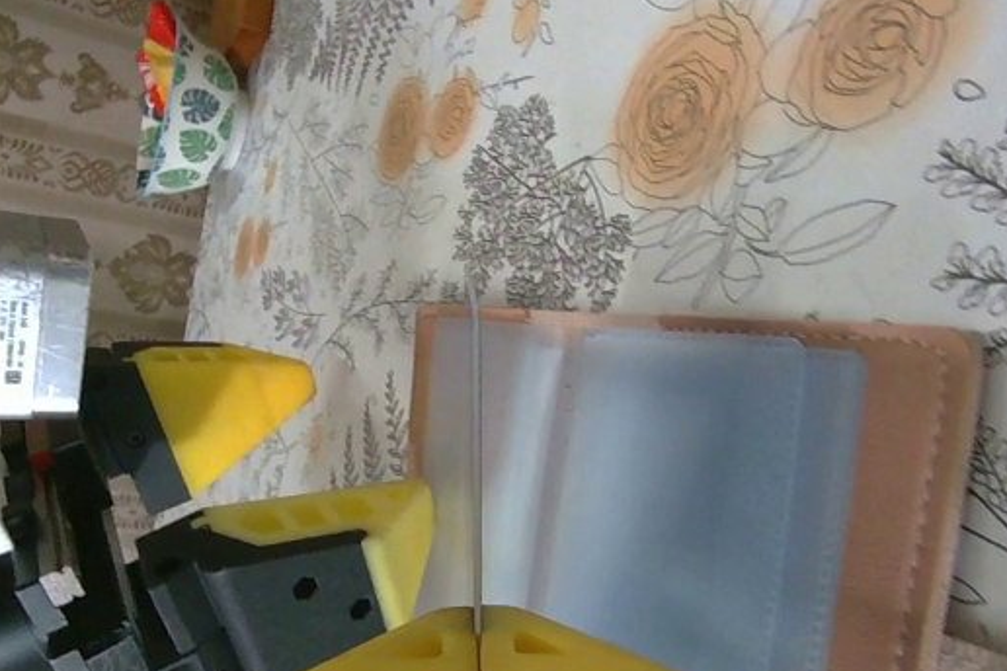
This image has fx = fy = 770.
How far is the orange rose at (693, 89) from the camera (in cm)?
15.0
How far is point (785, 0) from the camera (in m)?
0.140
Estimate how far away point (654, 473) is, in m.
0.145
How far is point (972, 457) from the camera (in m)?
0.103
